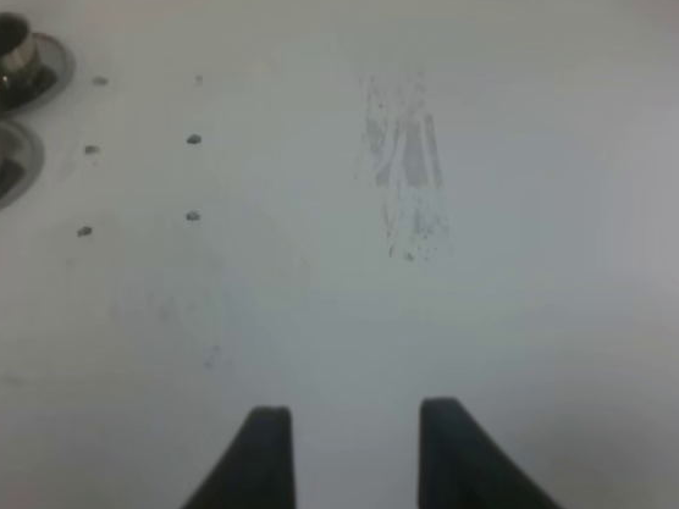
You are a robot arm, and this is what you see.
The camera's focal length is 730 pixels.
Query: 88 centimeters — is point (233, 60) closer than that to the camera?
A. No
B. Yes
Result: B
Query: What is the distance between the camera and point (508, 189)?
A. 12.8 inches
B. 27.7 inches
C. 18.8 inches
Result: C
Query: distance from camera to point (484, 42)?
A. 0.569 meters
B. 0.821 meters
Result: A
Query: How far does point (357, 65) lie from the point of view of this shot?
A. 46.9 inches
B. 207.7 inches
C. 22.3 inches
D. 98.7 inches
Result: C
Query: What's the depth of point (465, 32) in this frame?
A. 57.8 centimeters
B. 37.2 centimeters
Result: A
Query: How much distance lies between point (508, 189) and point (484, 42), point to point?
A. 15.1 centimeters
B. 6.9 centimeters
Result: A
